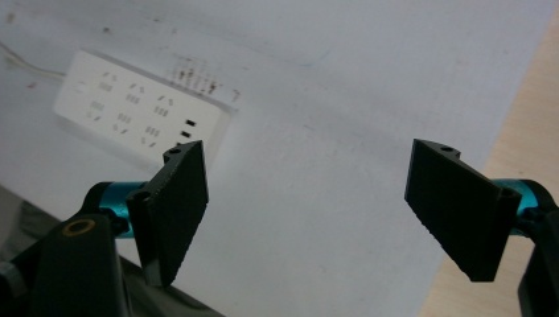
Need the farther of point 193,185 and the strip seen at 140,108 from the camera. The strip seen at 140,108
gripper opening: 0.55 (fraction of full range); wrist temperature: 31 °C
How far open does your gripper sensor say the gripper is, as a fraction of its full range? 0.55 of full range
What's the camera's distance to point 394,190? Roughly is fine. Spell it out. Thirty-one centimetres
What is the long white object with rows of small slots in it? A power strip
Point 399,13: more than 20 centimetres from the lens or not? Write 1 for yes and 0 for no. 1
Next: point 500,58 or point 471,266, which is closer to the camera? Point 471,266
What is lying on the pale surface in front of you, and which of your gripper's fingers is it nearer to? A white power strip lies on the pale surface, nearer to the left finger.
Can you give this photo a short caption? Open gripper above a table with a power strip
